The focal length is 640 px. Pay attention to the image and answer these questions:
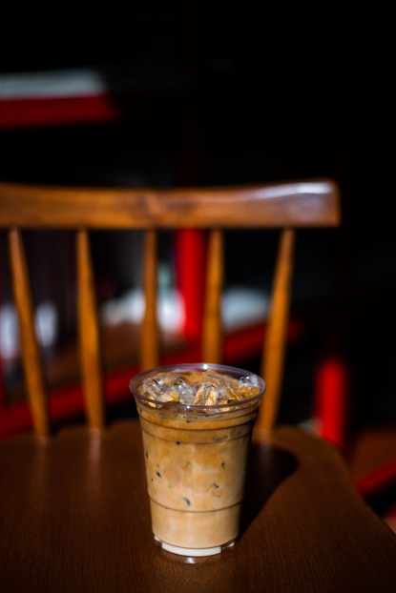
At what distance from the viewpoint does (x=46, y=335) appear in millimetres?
1827

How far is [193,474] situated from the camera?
58 cm

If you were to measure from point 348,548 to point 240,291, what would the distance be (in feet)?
5.51

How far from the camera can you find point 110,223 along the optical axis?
1.03m

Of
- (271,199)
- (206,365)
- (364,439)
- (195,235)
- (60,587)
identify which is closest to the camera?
(60,587)

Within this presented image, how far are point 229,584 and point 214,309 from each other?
558mm

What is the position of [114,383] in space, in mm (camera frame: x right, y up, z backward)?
(-221, -230, -1693)

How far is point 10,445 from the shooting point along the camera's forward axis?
0.90 m

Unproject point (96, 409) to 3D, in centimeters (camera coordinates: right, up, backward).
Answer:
(-16, -18, -100)

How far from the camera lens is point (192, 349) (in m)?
1.85

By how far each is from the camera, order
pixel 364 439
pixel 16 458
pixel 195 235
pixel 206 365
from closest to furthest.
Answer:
pixel 206 365
pixel 16 458
pixel 195 235
pixel 364 439

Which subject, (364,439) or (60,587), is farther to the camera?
(364,439)

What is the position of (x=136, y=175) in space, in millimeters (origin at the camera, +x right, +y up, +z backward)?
(-197, 388, -2072)

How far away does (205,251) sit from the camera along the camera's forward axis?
187 cm

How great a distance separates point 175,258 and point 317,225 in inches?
45.9

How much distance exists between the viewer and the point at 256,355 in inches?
79.8

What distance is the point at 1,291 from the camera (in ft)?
5.51

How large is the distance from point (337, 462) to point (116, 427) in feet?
1.11

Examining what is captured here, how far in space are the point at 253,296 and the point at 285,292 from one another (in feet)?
3.97

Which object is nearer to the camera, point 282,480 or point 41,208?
point 282,480

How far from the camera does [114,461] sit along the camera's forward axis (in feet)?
2.76

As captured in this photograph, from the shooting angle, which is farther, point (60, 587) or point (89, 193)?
point (89, 193)

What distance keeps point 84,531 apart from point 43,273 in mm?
1243
